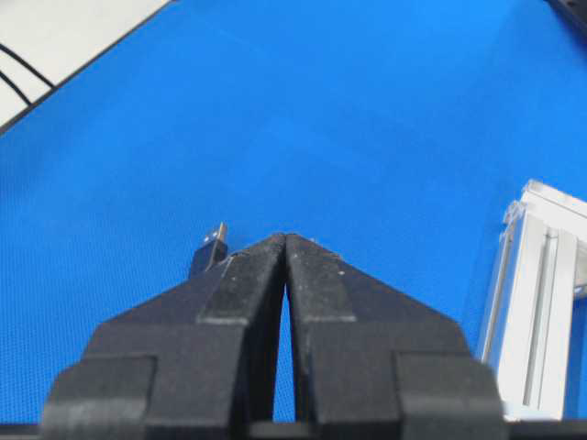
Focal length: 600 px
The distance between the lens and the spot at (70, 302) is 246 mm.
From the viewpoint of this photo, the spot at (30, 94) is 329 mm away.
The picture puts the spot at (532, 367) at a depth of 244 mm.
